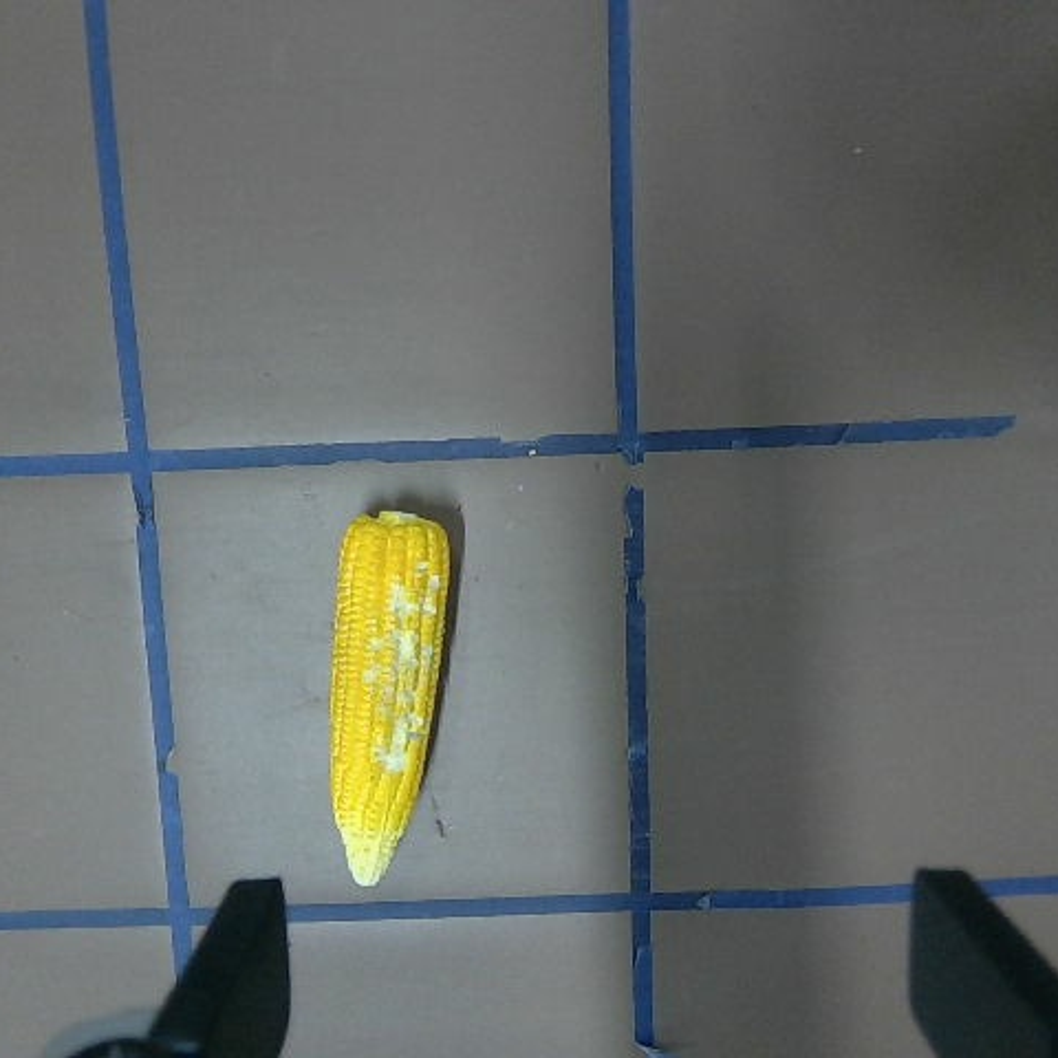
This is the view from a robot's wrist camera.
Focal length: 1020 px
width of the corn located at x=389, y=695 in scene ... 5.0 centimetres.
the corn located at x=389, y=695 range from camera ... 47.3 centimetres.
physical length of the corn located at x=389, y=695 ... 18.6 centimetres.
